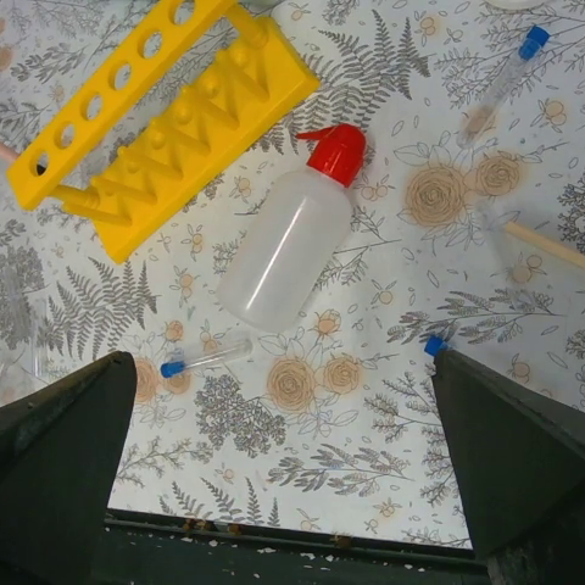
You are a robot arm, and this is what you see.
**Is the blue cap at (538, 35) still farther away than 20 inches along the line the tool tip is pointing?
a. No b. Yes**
a. No

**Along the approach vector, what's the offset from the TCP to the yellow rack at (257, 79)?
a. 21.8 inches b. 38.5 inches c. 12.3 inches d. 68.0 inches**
c. 12.3 inches

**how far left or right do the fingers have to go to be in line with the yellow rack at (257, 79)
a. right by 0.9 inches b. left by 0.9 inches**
b. left by 0.9 inches

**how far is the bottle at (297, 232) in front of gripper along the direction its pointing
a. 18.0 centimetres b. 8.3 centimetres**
a. 18.0 centimetres

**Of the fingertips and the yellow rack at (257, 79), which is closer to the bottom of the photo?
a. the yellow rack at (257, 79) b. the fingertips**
b. the fingertips

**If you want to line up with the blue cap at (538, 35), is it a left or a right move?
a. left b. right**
b. right

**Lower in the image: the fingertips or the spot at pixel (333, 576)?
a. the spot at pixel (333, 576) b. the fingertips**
a. the spot at pixel (333, 576)

